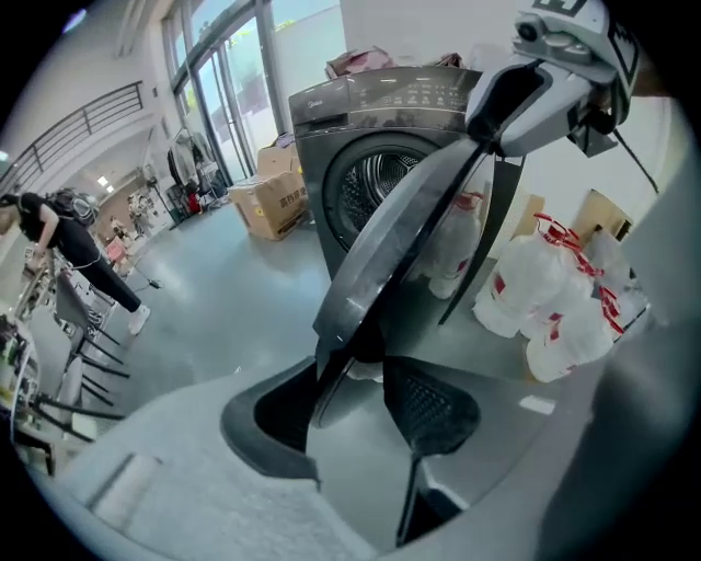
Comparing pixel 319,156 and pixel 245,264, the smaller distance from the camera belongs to pixel 319,156.
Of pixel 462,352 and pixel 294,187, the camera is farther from pixel 294,187.
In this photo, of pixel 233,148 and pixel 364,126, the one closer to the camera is pixel 364,126.
